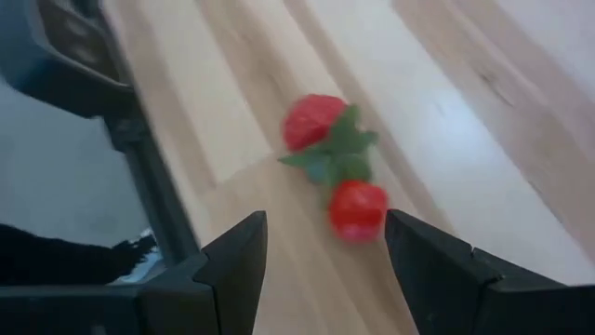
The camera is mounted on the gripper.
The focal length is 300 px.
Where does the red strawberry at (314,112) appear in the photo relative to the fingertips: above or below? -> Above
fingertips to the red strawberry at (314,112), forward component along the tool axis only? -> Approx. 2.1 cm
